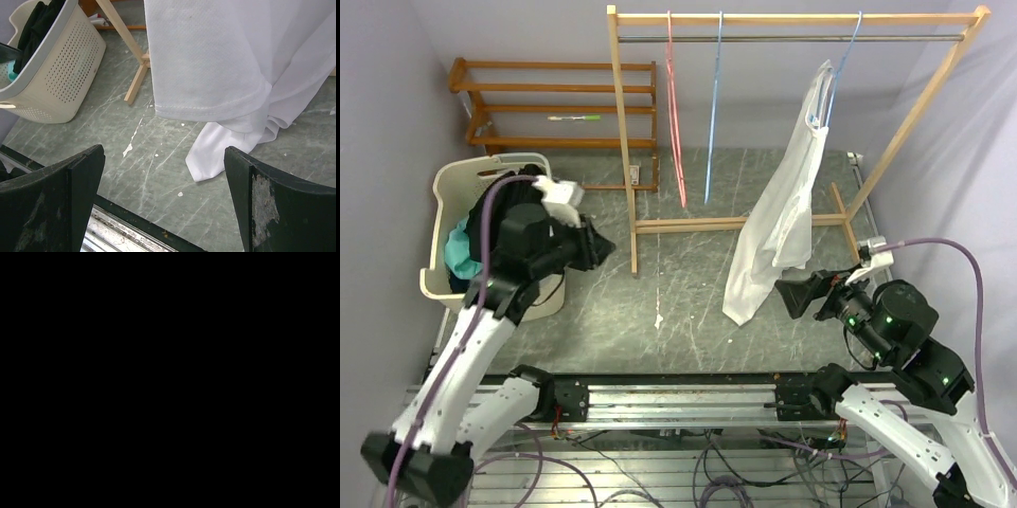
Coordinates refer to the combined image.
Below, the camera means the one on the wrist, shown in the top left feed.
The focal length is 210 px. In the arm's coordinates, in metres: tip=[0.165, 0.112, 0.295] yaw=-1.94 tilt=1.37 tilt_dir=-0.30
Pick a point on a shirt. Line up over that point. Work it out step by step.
Shirt: at (210, 58)
Going straight down, the gripper lands at: (223, 199)
Offset right in the picture ~ 0.040 m (measured parallel to the ground, though from here the point appears left of the landing spot)
Offset up in the picture ~ 0.049 m
Picture right, in the arm's axes = (cos(yaw), sin(yaw)) = (cos(-1.94), sin(-1.94)) = (-0.361, -0.933)
Picture up, in the arm's axes = (-sin(yaw), cos(yaw)) = (0.933, -0.361)
Move = offset right * picture right + offset up * picture up = 0.040 * (-0.361, -0.933) + 0.049 * (0.933, -0.361) = (0.031, -0.055) m
New position = tip + move = (0.165, 0.112) + (0.031, -0.055) = (0.196, 0.057) m
Distance to move = sqrt(0.031**2 + (-0.055)**2) = 0.063 m
Lined up before the move (within 0.02 m)? 0.063 >= 0.02, so no
